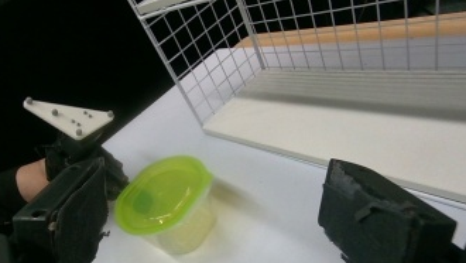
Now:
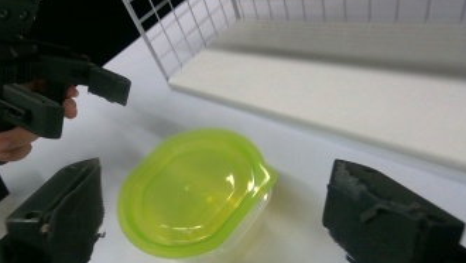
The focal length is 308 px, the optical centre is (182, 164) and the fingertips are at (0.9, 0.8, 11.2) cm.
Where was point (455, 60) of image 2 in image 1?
[464, 104]
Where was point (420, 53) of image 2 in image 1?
[431, 98]
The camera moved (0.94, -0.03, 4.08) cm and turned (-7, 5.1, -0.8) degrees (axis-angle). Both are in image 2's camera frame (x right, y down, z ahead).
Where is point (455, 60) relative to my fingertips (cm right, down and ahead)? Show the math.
In image 1: (464, 104)
Lens distortion: small
With the camera's turn undone = (464, 104) rotated by (7, -5.1, 0.8) degrees = (426, 73)
Shift in x = 426 - 455 = -29 px
Pixels from centre = 426 - 182 = 244 px
Depth = (focal length × move right - pixels from centre × move ahead) / shift = (308 × 0.94 - 244 × 4.08) / (-29) = (289.52 - 995.52) / (-29) = -706 / (-29) = 24.3 cm
Right of the camera ≈ 21.8 cm
Down from the camera ≈ -8.3 cm
From the fingertips = (right, down, depth) - fingertips = (21.8, -8.3, 24.3) - (0.9, 0.8, 11.2) = (20.9, -9.1, 13.1) cm
Between the fingers? no
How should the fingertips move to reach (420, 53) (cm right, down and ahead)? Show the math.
In image 1: (431, 98)
Lens distortion: small
With the camera's turn undone = (431, 98) rotated by (7, -5.1, 0.8) degrees = (397, 66)
Shift in x = 397 - 420 = -23 px
Pixels from centre = 397 - 182 = 215 px
Depth = (focal length × move right - pixels from centre × move ahead) / shift = (308 × 0.94 - 215 × 4.08) / (-23) = (289.52 - 877.2) / (-23) = -587.68 / (-23) = 25.6 cm
Right of the camera ≈ 20.0 cm
Down from the camera ≈ -9.4 cm
From the fingertips = (right, down, depth) - fingertips = (20.0, -9.4, 25.6) - (0.9, 0.8, 11.2) = (19.1, -10.2, 14.4) cm
Between the fingers? no
